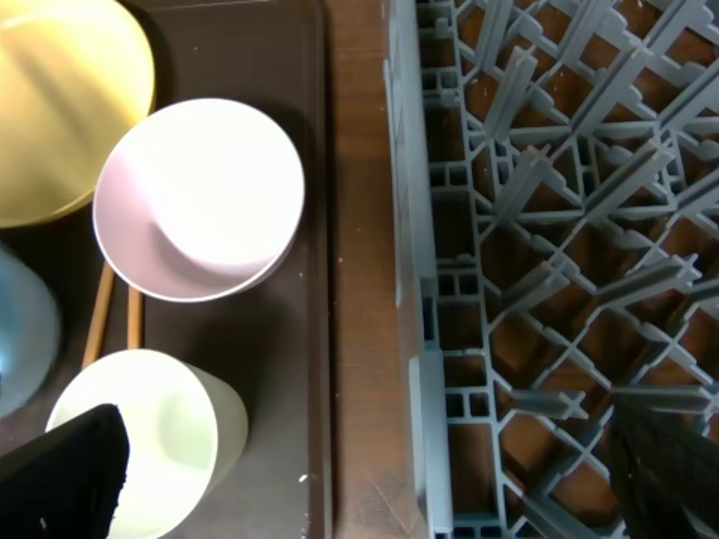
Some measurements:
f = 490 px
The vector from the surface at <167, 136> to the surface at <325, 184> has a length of 98 mm.
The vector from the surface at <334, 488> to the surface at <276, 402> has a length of 58 mm.
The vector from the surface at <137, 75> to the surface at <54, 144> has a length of 73 mm.
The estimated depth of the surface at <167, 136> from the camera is 283 mm.
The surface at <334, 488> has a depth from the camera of 268 mm.
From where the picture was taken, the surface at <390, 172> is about 312 mm away.
